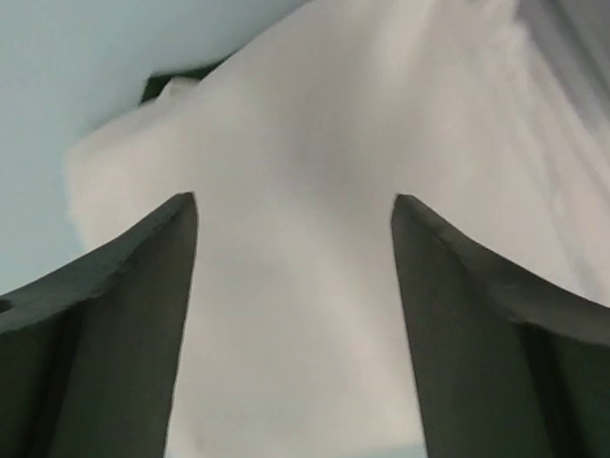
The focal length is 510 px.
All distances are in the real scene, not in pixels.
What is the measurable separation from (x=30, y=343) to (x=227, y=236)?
0.262 m

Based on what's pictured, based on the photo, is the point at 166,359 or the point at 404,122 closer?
the point at 166,359

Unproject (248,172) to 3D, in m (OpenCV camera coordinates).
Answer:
(-0.036, -0.037, 0.325)

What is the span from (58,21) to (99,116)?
73mm

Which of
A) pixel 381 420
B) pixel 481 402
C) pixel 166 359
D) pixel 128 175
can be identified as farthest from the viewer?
pixel 128 175

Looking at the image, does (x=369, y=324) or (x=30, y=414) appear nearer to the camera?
(x=30, y=414)

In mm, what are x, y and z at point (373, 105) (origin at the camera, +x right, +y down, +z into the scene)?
(41, -75, 302)

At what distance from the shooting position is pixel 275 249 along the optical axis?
31.5 cm

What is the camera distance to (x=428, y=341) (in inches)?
4.64

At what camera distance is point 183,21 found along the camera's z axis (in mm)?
377

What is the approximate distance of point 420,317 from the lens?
0.406 ft

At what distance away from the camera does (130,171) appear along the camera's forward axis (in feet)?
1.236

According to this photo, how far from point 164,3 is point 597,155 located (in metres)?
0.318

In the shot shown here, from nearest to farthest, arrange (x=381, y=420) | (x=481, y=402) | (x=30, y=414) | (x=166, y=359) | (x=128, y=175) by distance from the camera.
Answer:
(x=30, y=414)
(x=481, y=402)
(x=166, y=359)
(x=381, y=420)
(x=128, y=175)

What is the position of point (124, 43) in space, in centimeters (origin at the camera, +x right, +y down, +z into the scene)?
(-14.1, -14.5, 38.5)

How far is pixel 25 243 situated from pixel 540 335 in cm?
41.0

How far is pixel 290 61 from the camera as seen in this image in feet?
1.103

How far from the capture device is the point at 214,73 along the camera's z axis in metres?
0.363

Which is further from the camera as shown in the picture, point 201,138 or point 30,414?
point 201,138

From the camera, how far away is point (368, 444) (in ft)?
0.972

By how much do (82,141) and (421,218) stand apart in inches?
13.20

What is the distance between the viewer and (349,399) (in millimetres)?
298

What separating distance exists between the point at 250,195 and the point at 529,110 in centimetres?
17.5
